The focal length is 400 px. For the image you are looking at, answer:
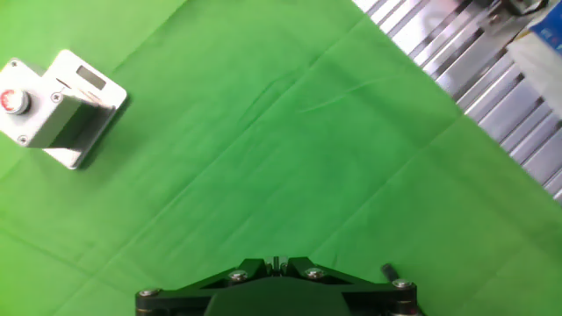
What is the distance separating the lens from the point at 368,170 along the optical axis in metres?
0.52

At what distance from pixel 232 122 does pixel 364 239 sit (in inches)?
9.13

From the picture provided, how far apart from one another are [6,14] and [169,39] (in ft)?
0.73

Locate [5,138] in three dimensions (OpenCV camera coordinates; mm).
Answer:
(-370, -21, 530)

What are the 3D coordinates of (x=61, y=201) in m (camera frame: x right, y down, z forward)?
(-0.294, 0.063, 0.528)

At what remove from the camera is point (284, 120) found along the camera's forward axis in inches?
20.58

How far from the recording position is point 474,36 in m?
0.52

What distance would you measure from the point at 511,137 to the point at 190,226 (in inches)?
17.08

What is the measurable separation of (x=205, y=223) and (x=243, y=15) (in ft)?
0.92

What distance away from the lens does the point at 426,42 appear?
522 millimetres

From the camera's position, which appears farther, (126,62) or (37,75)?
(126,62)

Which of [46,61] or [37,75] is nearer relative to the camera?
[37,75]

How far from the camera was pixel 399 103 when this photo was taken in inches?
20.19

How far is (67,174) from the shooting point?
1.733 ft

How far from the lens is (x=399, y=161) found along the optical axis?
0.52 meters

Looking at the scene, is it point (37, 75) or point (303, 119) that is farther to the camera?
point (303, 119)

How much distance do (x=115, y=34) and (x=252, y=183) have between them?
267 millimetres

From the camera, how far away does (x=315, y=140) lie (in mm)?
521

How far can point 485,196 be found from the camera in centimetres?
50.8

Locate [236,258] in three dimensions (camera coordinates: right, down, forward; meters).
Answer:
(-0.062, 0.137, 0.523)

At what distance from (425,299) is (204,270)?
11.42 inches
